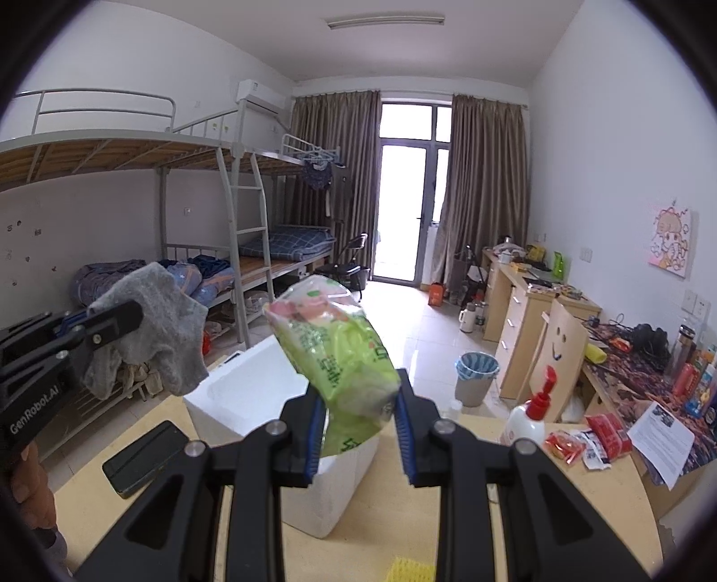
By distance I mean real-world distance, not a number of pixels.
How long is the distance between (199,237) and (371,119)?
262.5 centimetres

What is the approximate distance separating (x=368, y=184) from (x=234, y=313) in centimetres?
240.2

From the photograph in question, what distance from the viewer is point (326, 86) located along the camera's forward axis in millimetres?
3047

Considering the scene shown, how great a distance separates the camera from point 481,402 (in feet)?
5.008

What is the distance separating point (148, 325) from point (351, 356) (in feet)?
0.448

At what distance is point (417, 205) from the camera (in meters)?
3.435

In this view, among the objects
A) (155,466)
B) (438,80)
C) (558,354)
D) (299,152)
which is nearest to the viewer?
(155,466)

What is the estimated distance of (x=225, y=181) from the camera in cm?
143.8

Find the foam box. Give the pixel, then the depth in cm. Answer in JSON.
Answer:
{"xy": [251, 399], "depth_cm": 31.8}

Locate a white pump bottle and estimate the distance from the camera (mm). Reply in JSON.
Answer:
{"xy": [527, 421], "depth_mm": 251}

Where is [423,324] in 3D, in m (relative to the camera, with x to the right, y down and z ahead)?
(0.641, 0.189, 2.658)

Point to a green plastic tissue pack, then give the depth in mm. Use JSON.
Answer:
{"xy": [339, 354], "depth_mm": 99}

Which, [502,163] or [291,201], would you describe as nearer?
[502,163]

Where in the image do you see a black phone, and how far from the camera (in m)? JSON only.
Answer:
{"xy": [146, 452], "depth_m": 0.276}

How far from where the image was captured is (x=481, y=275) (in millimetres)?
2695

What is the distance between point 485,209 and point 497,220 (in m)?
0.198

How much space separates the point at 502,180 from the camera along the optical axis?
2.835 meters

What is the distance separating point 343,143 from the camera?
3248mm

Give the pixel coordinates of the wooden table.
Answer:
[614, 498]

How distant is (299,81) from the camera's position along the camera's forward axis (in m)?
3.108

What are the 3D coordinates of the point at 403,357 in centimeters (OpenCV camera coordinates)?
(33.9, 39.6, 206.2)

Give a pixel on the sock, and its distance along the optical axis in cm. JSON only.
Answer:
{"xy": [157, 327], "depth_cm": 14.3}

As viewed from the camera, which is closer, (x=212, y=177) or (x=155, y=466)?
(x=155, y=466)
